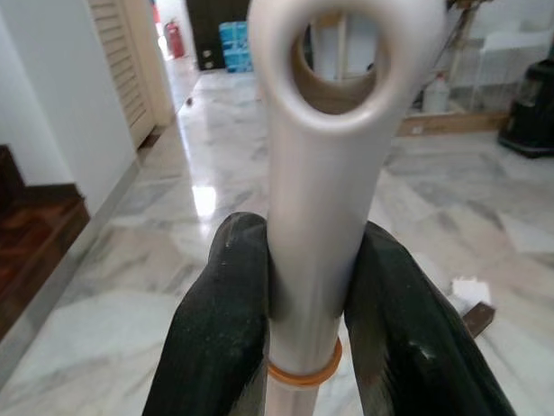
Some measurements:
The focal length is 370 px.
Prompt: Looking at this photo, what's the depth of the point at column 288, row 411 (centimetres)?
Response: Its depth is about 11.7 centimetres.

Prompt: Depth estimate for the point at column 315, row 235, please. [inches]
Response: About 2.7 inches from the camera.

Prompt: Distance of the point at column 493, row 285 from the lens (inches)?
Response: It's 41.4 inches away.

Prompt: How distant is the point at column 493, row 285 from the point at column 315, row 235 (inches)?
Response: roughly 46.5 inches

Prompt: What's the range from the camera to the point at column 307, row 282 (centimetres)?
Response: 7.8 centimetres.

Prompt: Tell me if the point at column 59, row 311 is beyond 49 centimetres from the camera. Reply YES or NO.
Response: YES

